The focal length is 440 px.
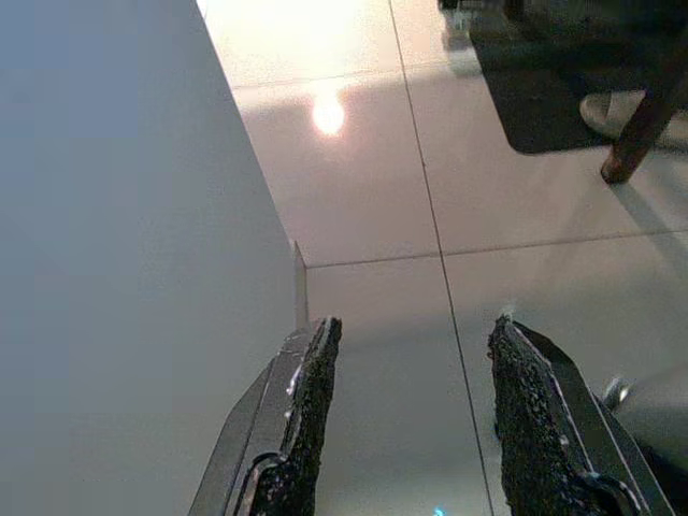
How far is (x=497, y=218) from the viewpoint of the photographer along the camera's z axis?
3.007ft

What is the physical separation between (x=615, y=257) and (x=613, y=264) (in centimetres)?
1.8

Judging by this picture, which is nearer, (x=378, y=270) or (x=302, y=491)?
(x=302, y=491)

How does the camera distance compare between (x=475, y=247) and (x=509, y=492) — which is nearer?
(x=509, y=492)

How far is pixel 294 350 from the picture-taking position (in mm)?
89

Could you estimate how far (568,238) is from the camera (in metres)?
0.889

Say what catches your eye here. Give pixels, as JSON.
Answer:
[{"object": "table leg", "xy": [645, 119]}]

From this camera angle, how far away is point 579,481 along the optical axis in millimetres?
65

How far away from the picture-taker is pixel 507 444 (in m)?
0.091

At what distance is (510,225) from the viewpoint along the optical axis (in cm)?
90.7

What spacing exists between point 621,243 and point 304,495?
0.982 m

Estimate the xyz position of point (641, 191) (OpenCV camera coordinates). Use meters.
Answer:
(0.621, -0.136, 0.926)

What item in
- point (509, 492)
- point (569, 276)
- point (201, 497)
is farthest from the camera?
point (569, 276)

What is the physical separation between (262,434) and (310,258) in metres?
0.833

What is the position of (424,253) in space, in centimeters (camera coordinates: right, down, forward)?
(15.4, -0.6, 89.6)

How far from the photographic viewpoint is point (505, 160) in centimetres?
99.2

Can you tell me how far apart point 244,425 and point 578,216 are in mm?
975

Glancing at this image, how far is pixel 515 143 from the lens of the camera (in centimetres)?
101.7
